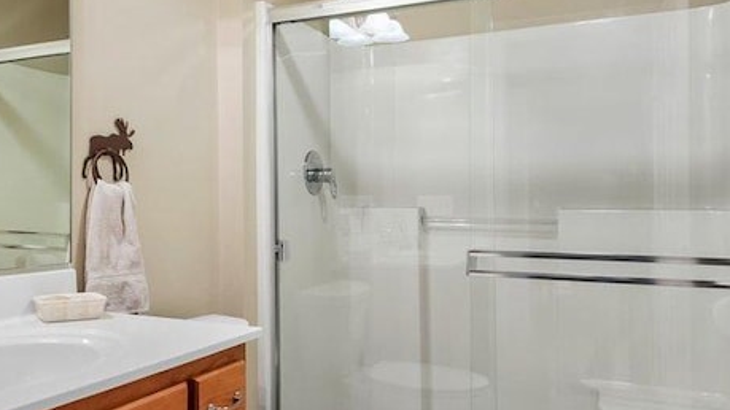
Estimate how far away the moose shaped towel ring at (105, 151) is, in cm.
184.8
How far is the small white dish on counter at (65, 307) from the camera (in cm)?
155.9
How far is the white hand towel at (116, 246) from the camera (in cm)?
179.3
